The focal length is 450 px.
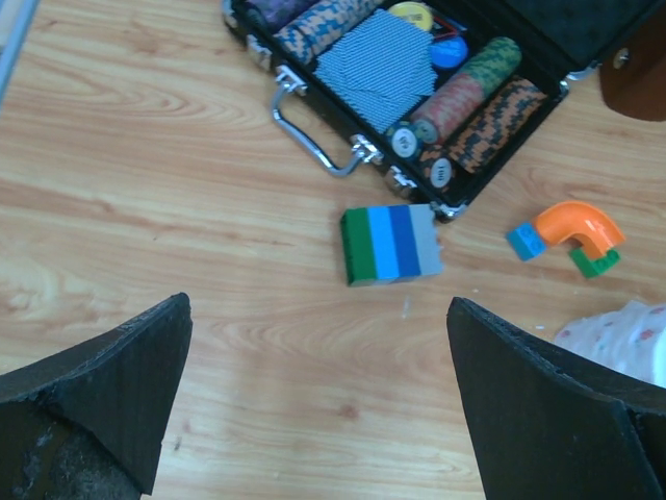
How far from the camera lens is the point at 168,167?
404 mm

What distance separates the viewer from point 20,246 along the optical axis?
365mm

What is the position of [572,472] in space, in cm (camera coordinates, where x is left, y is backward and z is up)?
(-4.1, -7.8, -3.8)

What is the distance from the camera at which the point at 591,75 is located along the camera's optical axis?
0.52 metres

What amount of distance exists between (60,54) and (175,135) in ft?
0.45

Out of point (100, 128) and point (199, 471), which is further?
point (100, 128)

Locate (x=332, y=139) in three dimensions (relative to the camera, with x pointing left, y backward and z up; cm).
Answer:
(0.1, -43.9, 10.8)

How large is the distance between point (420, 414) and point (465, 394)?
27.2 cm

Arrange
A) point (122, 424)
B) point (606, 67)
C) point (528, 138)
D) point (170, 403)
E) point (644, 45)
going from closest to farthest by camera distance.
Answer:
point (122, 424), point (170, 403), point (528, 138), point (644, 45), point (606, 67)

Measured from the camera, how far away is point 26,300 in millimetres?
355

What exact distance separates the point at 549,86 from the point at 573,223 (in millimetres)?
147

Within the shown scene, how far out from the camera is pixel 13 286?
0.36 metres

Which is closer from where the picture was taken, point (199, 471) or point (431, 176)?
point (199, 471)

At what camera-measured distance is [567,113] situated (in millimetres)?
498

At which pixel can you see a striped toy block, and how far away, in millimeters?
(391, 243), 388 millimeters

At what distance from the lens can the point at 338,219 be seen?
0.42m

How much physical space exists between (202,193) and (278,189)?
0.225ft

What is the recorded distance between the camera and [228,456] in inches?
13.78
